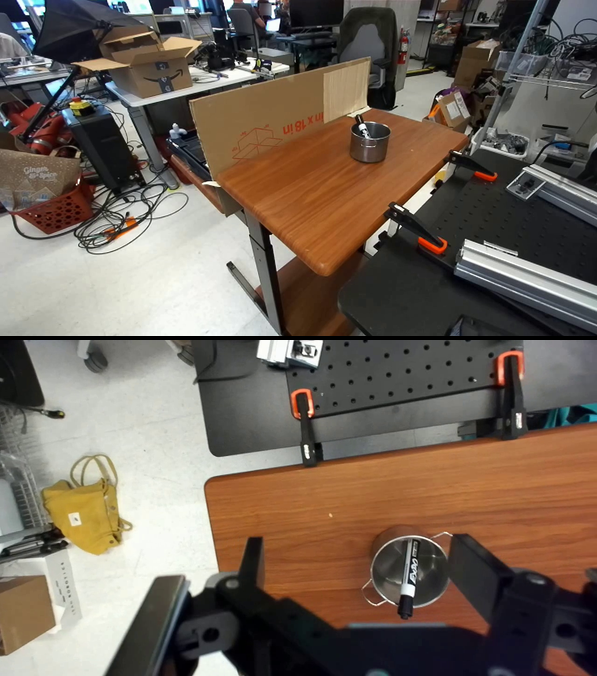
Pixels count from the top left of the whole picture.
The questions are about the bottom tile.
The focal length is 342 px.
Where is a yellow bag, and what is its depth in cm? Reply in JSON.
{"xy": [84, 514], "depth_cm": 142.3}
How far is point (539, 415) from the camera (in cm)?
49.0
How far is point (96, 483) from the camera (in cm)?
148.5
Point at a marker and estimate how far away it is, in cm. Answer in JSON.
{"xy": [409, 569], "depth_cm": 46.3}
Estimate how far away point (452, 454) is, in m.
0.467
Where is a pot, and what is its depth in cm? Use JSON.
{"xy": [431, 578], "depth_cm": 46.9}
